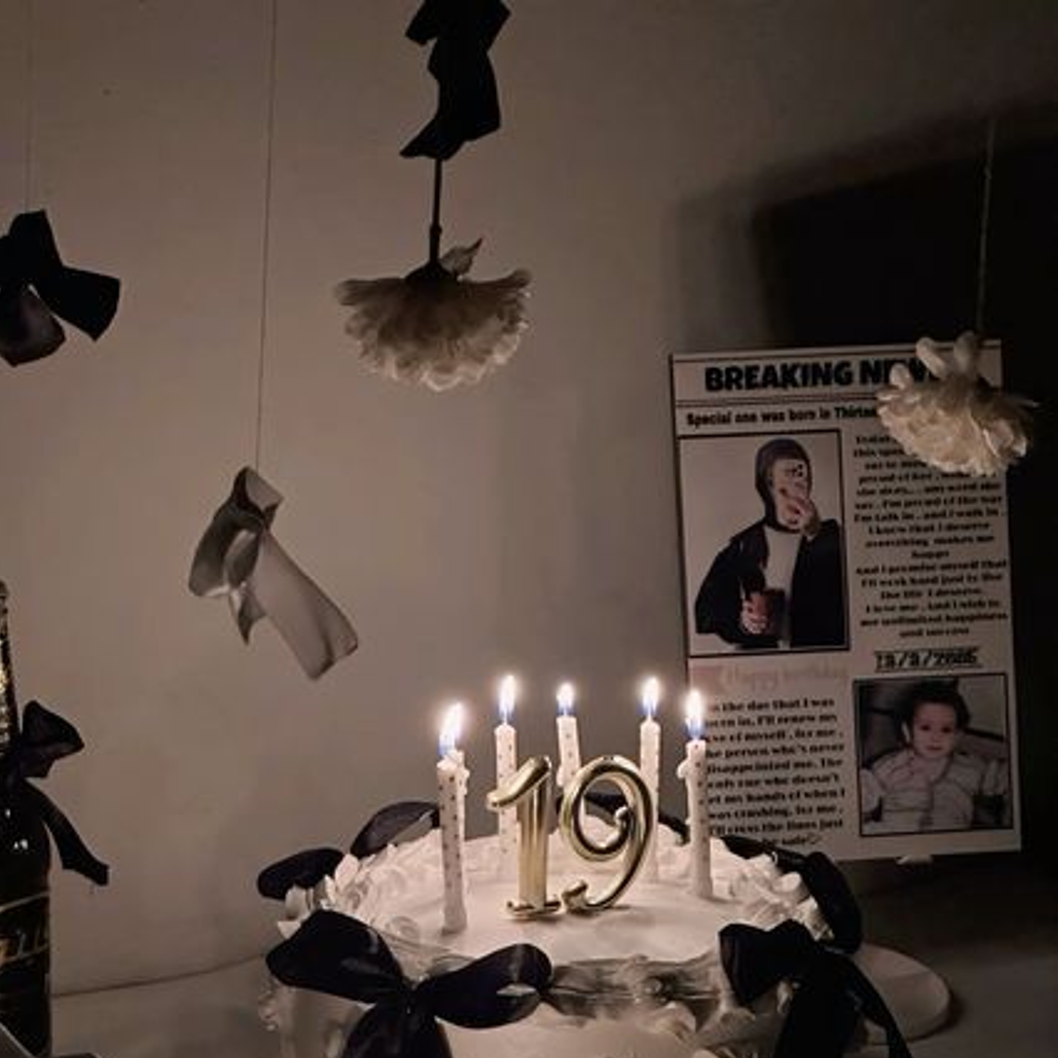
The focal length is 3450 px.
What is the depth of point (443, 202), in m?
1.530
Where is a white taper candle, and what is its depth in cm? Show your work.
Position in the image: (453, 818)
Opposite edges: (453, 706), (453, 932)
Apparent size = 932 - 706 = 226 px
True size ≈ 8.6 cm
Depth = focal length · true size / apparent size = 3450 · 8.6 / 226 = 131.3 cm
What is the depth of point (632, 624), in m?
1.641
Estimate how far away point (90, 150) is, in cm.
146.7
